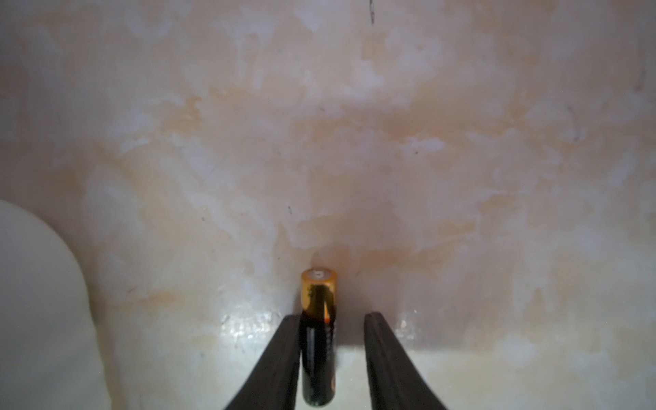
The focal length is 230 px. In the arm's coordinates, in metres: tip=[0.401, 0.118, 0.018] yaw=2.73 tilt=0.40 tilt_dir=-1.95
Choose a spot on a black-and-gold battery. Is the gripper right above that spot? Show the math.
Black-and-gold battery: at (317, 278)
Spot straight below the gripper: (331, 333)
Error right in the image ≈ -0.006 m
Error up in the image ≈ 0.024 m
Image right, in the arm's axes = (cos(yaw), sin(yaw)) = (cos(2.73), sin(2.73)) = (-0.916, 0.400)
Image up, in the arm's axes = (-sin(yaw), cos(yaw)) = (-0.400, -0.916)
Move = error right * image right + error up * image up = -0.006 * (-0.916, 0.400) + 0.024 * (-0.400, -0.916) = (-0.004, -0.024) m
New position = tip + move = (0.401, 0.118) + (-0.004, -0.024) = (0.397, 0.094) m
Distance to move = sqrt((-0.004)^2 + (-0.024)^2) = 0.024 m
Lined up (within 0.02 m)? 0.024 >= 0.02, so no
